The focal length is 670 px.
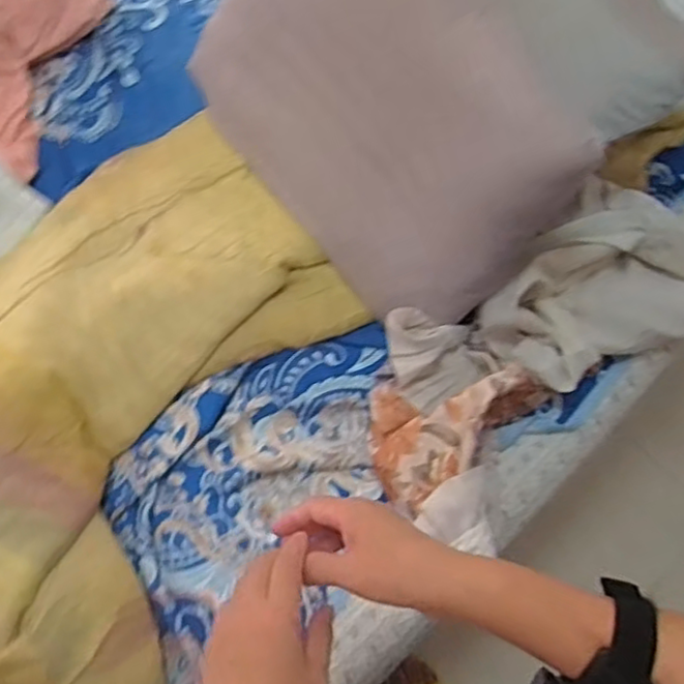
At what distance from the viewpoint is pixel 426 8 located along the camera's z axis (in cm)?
76.4

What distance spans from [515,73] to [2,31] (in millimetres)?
870

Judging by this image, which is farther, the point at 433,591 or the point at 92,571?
the point at 92,571

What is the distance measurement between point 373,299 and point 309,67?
0.35m

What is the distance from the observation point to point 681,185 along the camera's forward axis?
1137mm

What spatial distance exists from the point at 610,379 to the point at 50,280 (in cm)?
82.2

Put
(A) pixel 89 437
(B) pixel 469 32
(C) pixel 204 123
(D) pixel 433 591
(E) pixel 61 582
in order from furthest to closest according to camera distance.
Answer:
(C) pixel 204 123 > (A) pixel 89 437 > (E) pixel 61 582 > (B) pixel 469 32 > (D) pixel 433 591

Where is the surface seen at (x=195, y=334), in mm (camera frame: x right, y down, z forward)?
(-211, -12, 942)

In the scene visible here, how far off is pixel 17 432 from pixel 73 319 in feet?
0.55

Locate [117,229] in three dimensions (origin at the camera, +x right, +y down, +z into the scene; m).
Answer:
(-0.343, -0.172, 0.977)

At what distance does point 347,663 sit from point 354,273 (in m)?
0.52

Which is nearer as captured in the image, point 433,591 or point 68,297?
point 433,591

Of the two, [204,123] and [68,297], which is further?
[204,123]

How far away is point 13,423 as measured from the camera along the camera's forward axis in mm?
843

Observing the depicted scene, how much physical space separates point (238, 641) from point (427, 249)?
1.908 ft

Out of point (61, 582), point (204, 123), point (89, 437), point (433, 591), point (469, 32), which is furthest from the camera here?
point (204, 123)

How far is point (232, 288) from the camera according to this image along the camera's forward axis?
3.138ft

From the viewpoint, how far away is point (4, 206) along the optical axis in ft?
3.26

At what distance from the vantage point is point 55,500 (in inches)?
33.64

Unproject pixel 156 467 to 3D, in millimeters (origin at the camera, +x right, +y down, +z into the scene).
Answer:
(-259, 171, 930)

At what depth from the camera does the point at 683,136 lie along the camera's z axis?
114.3cm

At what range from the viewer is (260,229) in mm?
990

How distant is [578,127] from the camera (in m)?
0.70
